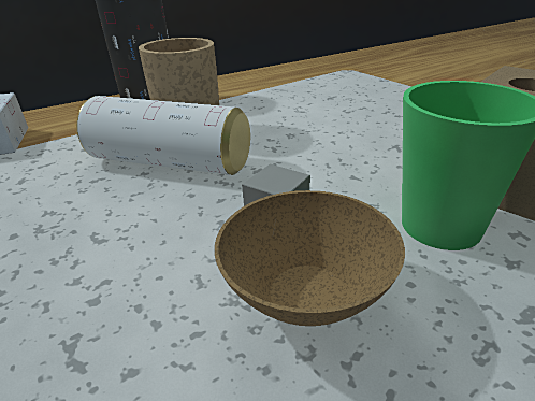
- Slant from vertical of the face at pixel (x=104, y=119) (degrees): 40
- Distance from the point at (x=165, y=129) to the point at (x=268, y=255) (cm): 14
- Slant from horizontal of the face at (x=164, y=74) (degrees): 89
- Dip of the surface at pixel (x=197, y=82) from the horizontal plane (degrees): 89
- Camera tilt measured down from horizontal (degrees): 33
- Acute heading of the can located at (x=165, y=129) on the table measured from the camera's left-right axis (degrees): 18
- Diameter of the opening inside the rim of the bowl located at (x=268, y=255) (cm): 9
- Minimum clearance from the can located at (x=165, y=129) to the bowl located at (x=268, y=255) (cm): 8
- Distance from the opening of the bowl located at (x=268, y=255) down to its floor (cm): 3
